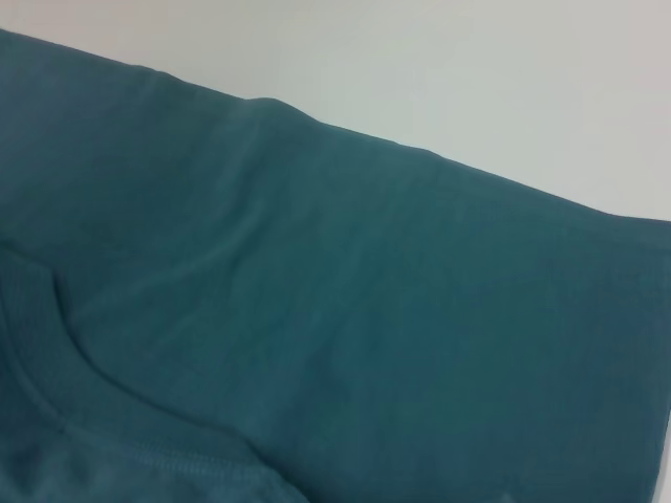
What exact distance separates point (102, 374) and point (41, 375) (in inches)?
1.07

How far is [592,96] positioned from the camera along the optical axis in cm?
44.9

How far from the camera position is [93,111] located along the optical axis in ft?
1.37

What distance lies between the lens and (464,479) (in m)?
0.26

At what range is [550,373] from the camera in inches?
11.71

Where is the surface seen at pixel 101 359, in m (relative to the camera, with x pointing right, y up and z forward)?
(-0.112, -0.049, 0.299)

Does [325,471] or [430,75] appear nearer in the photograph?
[325,471]

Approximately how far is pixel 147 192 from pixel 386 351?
17.1 cm

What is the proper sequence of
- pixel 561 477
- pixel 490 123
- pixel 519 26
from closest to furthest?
pixel 561 477, pixel 490 123, pixel 519 26

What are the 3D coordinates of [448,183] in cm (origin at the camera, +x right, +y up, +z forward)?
(6.4, 4.3, 38.3)

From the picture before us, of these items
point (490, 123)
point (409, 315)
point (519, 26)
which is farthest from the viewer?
point (519, 26)

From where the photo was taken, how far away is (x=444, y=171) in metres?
0.39

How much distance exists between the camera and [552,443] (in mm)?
275

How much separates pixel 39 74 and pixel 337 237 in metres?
0.25

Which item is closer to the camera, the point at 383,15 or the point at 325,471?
the point at 325,471

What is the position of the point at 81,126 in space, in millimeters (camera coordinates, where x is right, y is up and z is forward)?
(-165, 82, 407)

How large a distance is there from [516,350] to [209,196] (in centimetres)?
19.2

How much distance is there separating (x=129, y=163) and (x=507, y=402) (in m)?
0.26

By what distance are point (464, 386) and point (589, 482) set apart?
6.3 cm

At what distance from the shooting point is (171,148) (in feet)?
1.30

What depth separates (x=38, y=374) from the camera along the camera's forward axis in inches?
11.52

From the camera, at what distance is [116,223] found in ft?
1.16

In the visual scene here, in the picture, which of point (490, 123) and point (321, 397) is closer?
point (321, 397)
